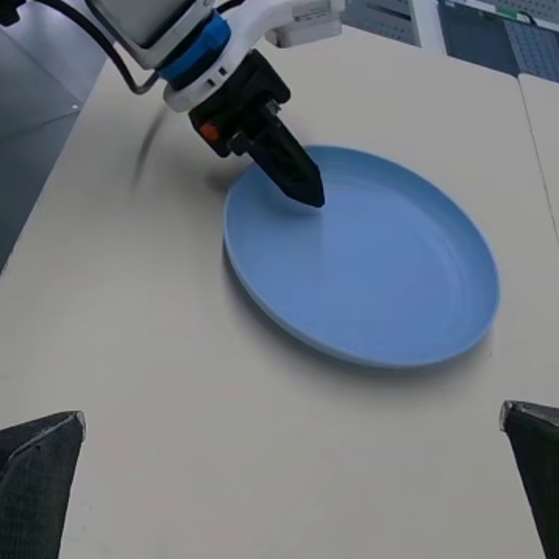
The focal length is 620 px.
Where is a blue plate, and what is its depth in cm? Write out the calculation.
Position in the image: (363, 255)
Edges: (224, 208), (497, 307)
Apparent size = √((497 − 224)² + (307 − 208)²) = 290 px
True size ≈ 18.3 cm
Depth = focal length × true size ÷ apparent size = 620 × 18.3 ÷ 290 = 39.1 cm
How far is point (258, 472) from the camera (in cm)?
31.6
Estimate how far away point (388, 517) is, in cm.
31.7
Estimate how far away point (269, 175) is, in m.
0.397
